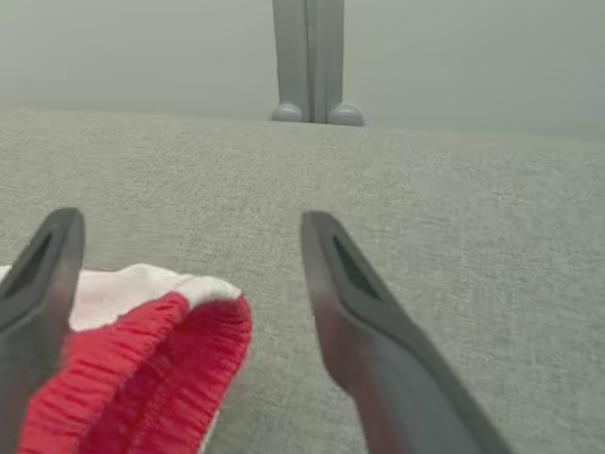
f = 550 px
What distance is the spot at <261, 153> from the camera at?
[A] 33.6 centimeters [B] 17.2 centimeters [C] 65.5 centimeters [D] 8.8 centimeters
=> A
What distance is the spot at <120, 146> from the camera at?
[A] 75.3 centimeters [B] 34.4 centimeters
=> B
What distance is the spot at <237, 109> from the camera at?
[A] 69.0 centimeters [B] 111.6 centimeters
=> A
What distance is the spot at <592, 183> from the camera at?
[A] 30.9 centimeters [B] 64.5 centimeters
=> A
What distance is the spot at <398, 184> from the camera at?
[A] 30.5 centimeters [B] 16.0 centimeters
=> A
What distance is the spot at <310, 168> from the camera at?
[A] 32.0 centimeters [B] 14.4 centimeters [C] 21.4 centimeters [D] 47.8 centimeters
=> A
